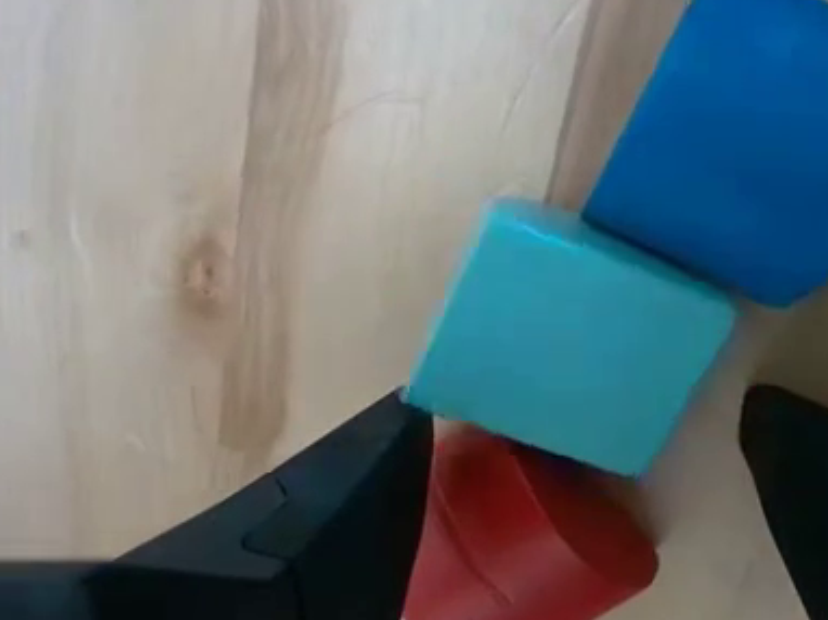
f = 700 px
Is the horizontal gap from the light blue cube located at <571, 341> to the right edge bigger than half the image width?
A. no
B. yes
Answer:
A
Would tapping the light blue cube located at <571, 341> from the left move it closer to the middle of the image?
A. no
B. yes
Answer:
A
